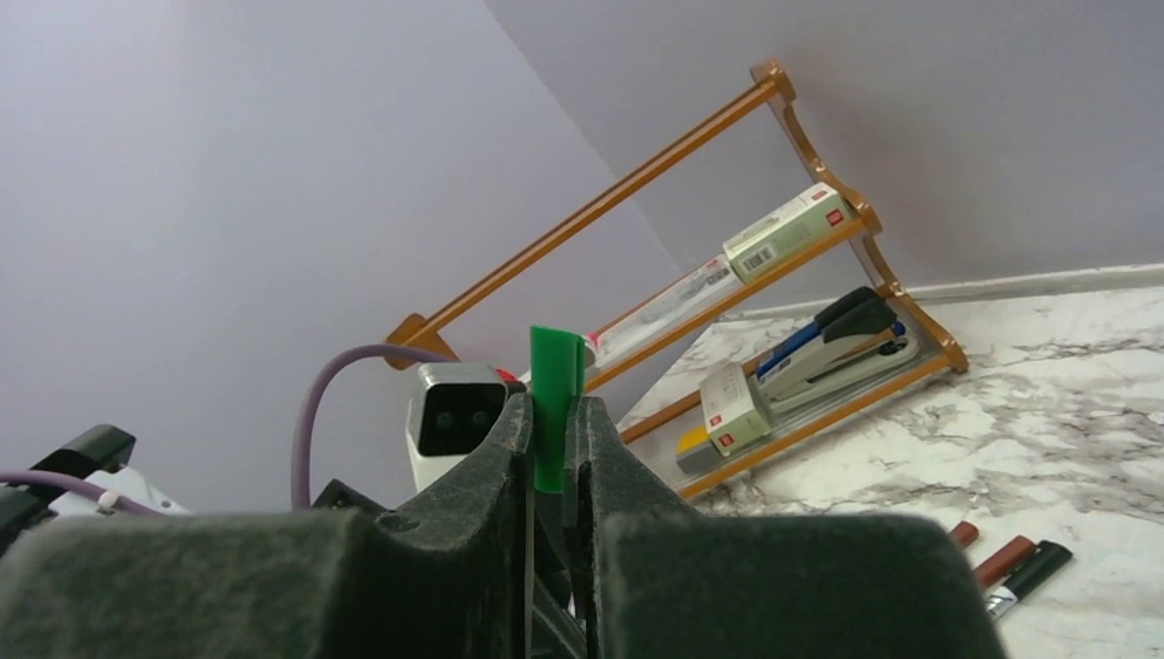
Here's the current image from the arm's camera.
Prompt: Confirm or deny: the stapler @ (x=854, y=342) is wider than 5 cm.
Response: yes

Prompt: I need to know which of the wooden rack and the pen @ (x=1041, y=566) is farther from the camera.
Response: the wooden rack

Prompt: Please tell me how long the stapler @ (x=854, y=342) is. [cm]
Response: 14.4 cm

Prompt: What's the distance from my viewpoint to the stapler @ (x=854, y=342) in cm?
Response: 56.8 cm

